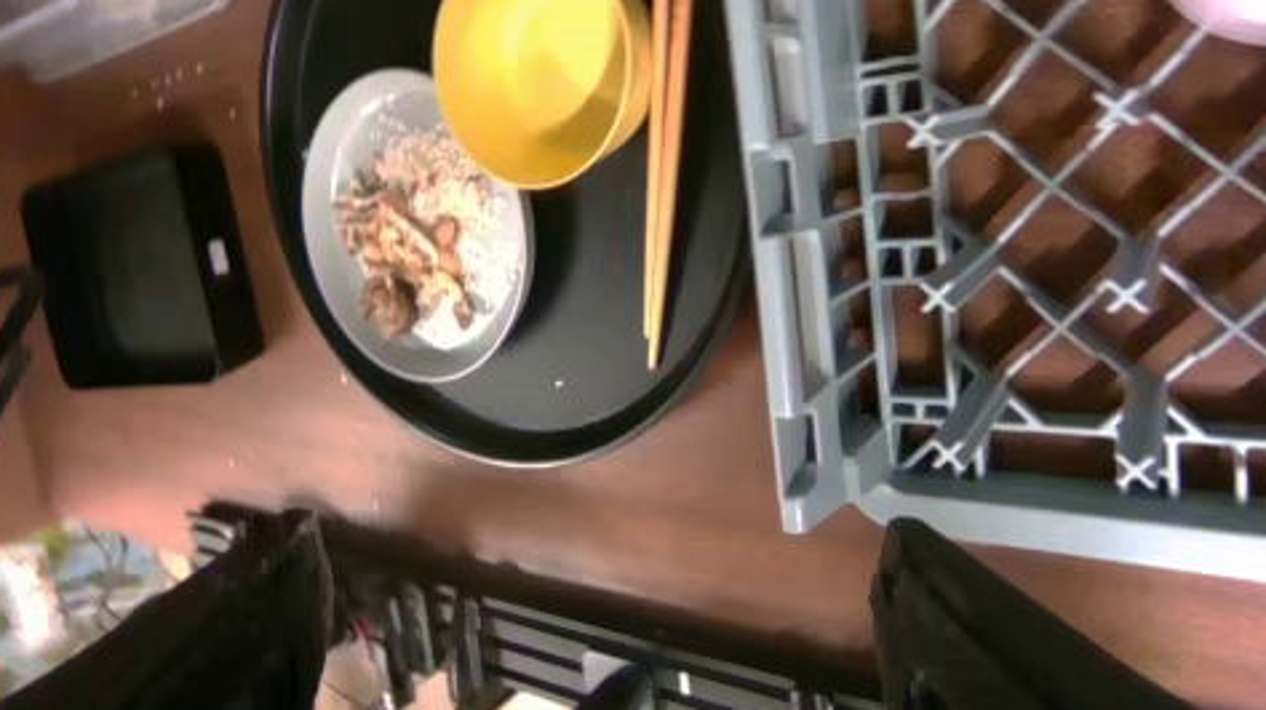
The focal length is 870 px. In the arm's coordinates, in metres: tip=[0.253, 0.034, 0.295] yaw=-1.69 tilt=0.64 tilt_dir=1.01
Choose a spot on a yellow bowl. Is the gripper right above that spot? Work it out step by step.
Yellow bowl: at (540, 44)
Spot straight below the gripper: (1022, 222)
Error right in the picture ≈ -0.235 m
Error up in the picture ≈ 0.074 m
Picture right, in the arm's axes = (cos(yaw), sin(yaw)) = (cos(-1.69), sin(-1.69)) = (-0.119, -0.993)
Picture up, in the arm's axes = (-sin(yaw), cos(yaw)) = (0.993, -0.119)
Move = error right · picture right + error up · picture up = -0.235 · (-0.119, -0.993) + 0.074 · (0.993, -0.119) = (0.101, 0.225) m
New position = tip + move = (0.253, 0.034) + (0.101, 0.225) = (0.354, 0.259) m
Distance to move = √(0.101² + 0.225²) = 0.247 m
Lined up (within 0.02 m)? 0.247 ≥ 0.02, so no
